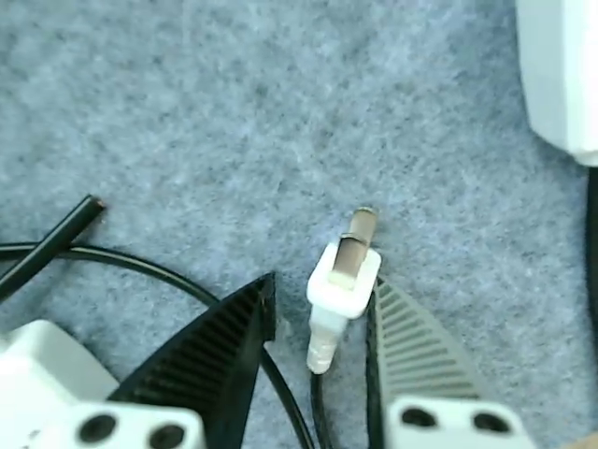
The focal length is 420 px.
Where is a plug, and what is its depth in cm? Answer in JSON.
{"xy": [341, 281], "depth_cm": 10.7}
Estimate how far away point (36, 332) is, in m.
0.116
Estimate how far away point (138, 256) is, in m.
0.115
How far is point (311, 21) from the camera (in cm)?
9.0
